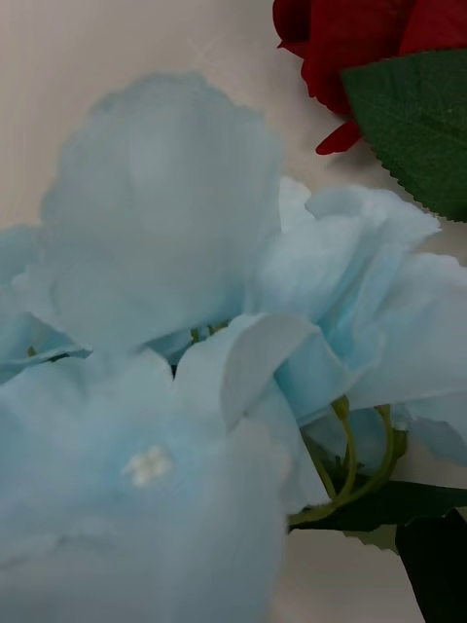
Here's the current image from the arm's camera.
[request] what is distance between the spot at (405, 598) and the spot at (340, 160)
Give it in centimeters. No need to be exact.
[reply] 17cm
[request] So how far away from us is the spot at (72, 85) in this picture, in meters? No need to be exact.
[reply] 0.16m
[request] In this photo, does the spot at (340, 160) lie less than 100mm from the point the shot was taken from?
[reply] nope
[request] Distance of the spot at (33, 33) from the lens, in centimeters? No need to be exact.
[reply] 16cm
